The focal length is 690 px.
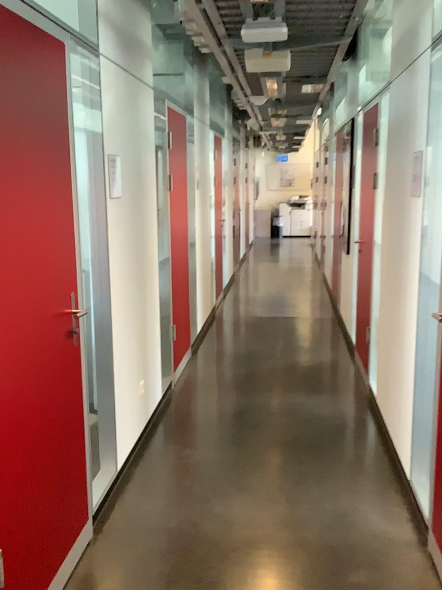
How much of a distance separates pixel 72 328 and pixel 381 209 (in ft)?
7.88

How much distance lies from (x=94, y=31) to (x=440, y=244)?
1834mm

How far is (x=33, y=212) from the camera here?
2379mm

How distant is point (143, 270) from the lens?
425 centimetres

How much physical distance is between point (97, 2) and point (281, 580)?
8.89 feet

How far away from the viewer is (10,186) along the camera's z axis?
2178 mm

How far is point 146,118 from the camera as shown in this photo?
13.9ft

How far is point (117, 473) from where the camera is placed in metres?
3.69

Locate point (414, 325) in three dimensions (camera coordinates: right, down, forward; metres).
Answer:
(0.94, 0.15, 3.32)

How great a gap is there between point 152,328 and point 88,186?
5.27ft

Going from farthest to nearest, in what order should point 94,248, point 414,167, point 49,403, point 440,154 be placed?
point 414,167 > point 94,248 > point 440,154 > point 49,403

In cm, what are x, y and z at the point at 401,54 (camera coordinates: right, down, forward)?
(97, -129, 371)

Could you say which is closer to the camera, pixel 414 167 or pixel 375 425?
pixel 414 167

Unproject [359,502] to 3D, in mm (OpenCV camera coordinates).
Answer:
(688, 1034, 3380)

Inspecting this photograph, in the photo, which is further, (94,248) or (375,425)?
(375,425)

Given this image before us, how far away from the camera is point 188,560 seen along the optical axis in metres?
2.88

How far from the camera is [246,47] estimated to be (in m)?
3.81

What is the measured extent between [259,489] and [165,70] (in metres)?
2.92

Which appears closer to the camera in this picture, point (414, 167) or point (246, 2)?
point (246, 2)

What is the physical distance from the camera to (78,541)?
2.90 metres

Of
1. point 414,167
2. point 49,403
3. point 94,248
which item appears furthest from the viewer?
point 414,167

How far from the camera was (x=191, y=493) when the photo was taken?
351 centimetres

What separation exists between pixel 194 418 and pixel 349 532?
166 centimetres
